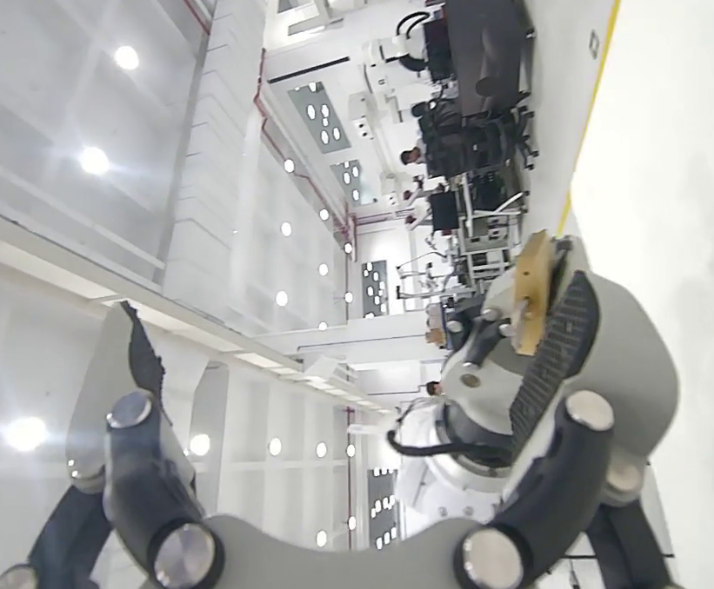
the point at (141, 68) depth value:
453 cm
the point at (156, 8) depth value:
472 cm
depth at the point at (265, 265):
685 cm
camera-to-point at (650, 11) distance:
37 cm
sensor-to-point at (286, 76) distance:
684 cm
